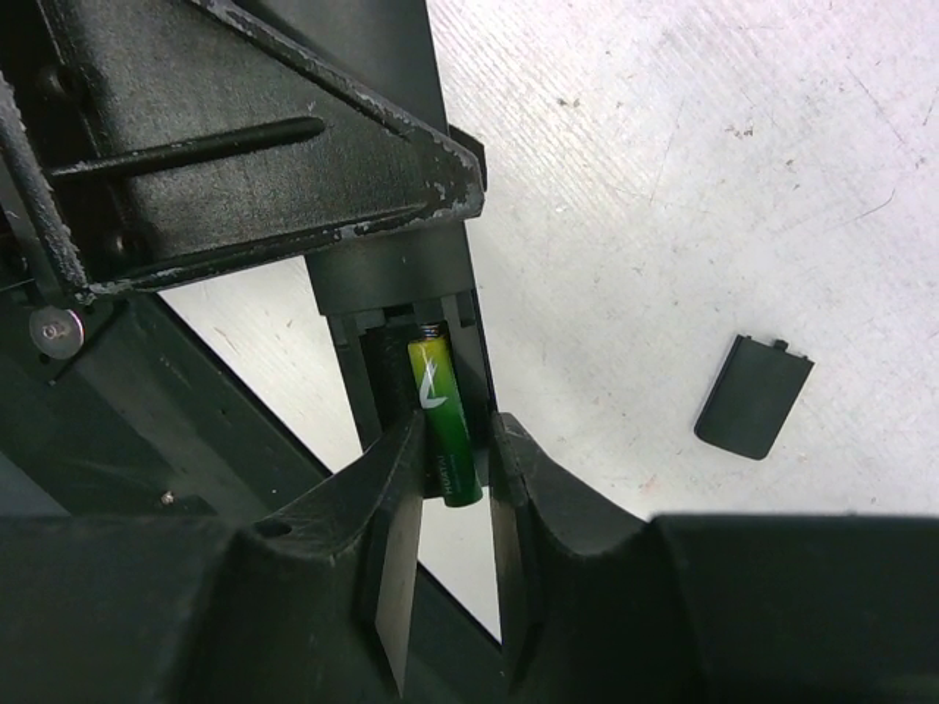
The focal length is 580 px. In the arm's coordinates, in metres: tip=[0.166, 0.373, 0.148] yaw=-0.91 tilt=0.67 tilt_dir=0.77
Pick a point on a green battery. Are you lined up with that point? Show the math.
Green battery: pixel (429, 352)
Going straight down, the gripper lands at: (455, 422)
Offset right in the image ~ -0.006 m
Offset up in the image ~ 0.020 m
Image right, in the arm's axes = (cos(yaw), sin(yaw)) = (cos(-0.91), sin(-0.91)) = (0.614, -0.790)
Image up, in the arm's axes = (-sin(yaw), cos(yaw)) = (0.790, 0.614)
Move = offset right * image right + offset up * image up = -0.006 * (0.614, -0.790) + 0.020 * (0.790, 0.614) = (0.012, 0.017) m
Target = tip + move = (0.166, 0.373) + (0.012, 0.017) = (0.178, 0.390) m
Distance to move = sqrt(0.012**2 + 0.017**2) = 0.021 m
Lined up (within 0.02 m)? 0.021 >= 0.02, so no
